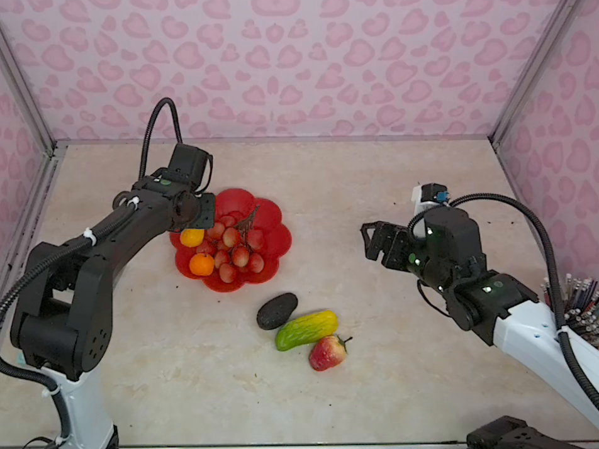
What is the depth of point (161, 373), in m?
0.857
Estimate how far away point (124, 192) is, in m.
0.664
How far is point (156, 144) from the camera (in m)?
1.246
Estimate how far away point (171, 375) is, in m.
0.856
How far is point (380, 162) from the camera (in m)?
1.204
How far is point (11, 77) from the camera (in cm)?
107.8
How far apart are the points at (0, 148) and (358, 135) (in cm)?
88.2
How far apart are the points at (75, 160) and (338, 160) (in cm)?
67.0
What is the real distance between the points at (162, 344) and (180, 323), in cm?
5.2
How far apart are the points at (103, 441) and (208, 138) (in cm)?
78.4
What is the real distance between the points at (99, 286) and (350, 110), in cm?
86.9
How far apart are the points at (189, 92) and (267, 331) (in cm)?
59.7
